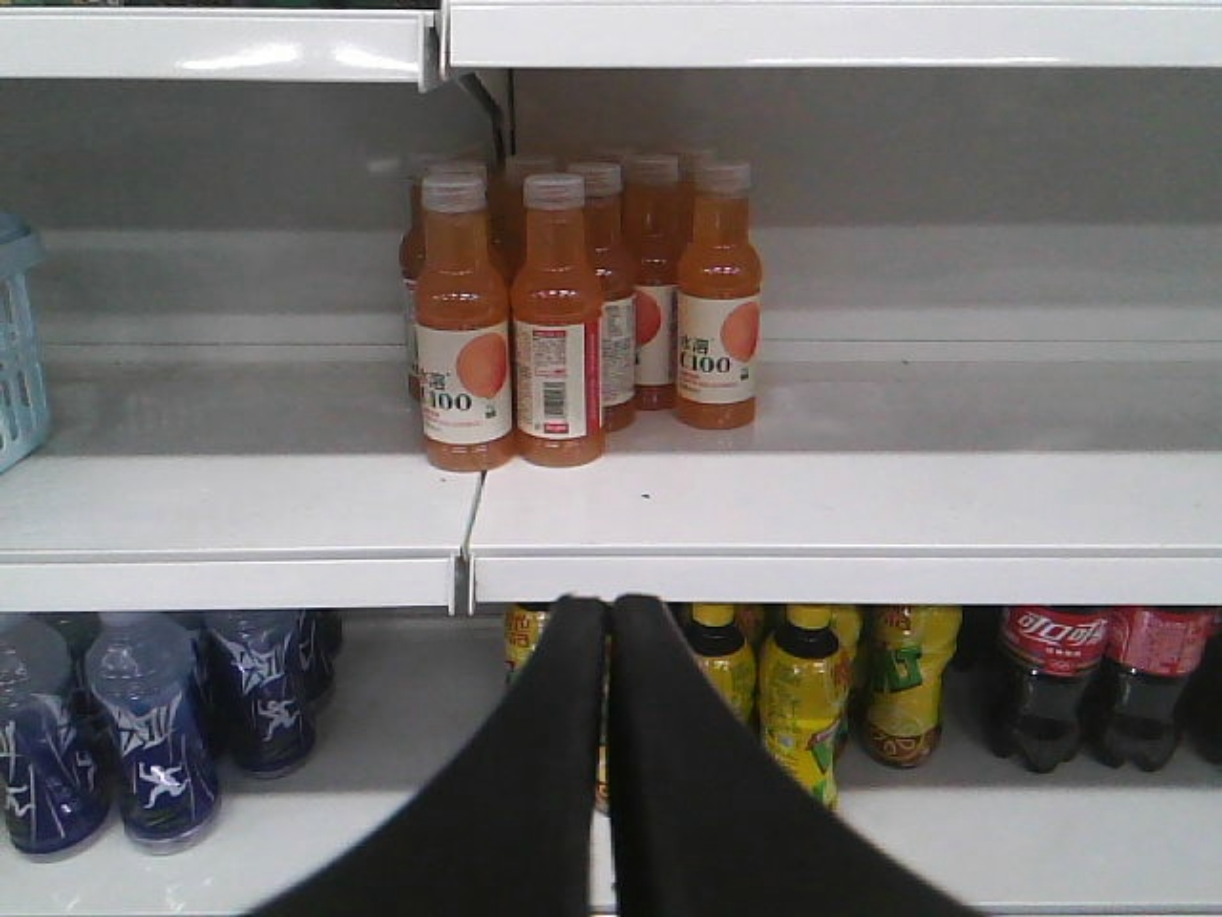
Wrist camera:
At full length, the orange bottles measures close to 20 cm.
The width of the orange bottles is 6 cm.
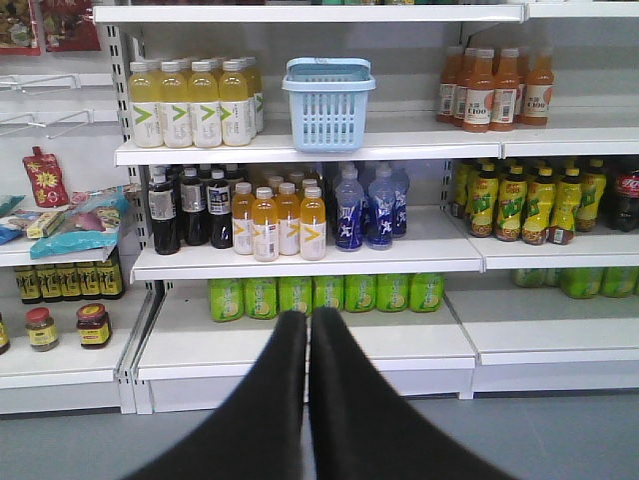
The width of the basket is 17 cm.
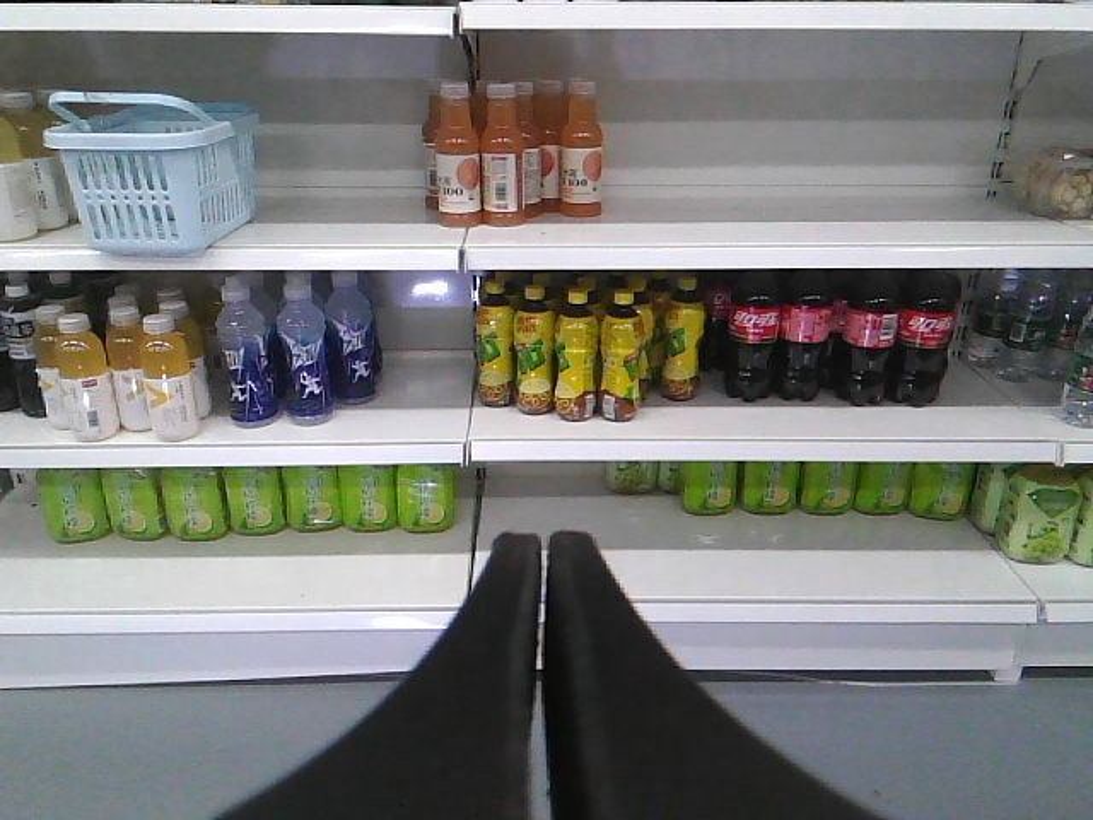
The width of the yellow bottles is 6 cm.
